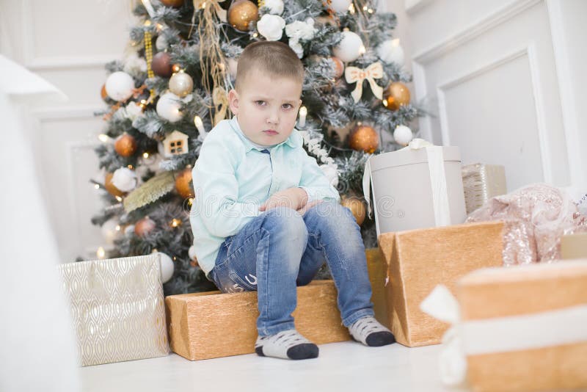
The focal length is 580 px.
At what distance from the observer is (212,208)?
1.24 m

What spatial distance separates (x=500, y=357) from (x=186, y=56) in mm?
1299

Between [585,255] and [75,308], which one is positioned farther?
[75,308]

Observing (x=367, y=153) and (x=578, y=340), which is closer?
(x=578, y=340)

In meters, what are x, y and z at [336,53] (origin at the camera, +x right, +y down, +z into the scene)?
(0.13, -0.42, 1.71)

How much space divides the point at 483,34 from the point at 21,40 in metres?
1.66

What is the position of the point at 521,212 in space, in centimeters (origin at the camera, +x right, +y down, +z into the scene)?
(47, 3, 120)

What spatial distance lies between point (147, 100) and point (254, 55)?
22.2 inches

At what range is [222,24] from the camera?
1.70 m

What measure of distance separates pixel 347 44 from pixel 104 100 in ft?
2.76

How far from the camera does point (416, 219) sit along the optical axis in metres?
1.30

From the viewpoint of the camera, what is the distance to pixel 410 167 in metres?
1.30

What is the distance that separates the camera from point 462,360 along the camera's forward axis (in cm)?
65

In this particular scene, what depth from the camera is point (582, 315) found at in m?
0.63

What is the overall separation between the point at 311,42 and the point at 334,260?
704 millimetres

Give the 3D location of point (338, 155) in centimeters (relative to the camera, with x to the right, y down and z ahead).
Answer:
(14, -13, 180)

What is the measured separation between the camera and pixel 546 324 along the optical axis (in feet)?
2.05

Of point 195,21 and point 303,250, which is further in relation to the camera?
point 195,21

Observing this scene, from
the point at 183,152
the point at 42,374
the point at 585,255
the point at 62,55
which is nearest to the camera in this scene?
the point at 42,374

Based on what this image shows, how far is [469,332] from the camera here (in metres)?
0.62

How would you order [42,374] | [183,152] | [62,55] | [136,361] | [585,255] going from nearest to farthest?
[42,374] < [585,255] < [136,361] < [183,152] < [62,55]

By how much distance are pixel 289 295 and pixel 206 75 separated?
2.61 feet

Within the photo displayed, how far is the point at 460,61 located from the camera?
6.07 feet
